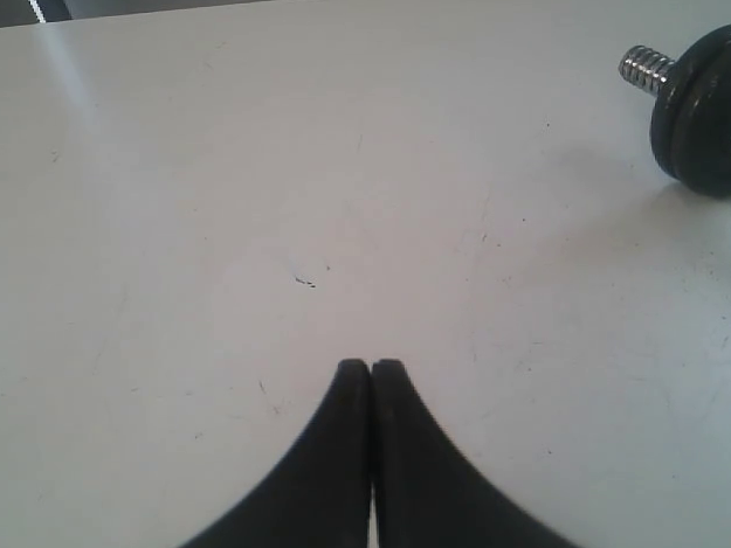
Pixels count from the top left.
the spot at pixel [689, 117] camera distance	30.1cm
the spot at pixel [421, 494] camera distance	7.4cm
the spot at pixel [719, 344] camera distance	26.4cm
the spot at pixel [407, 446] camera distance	8.4cm
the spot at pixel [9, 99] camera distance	51.1cm
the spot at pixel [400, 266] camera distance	31.6cm
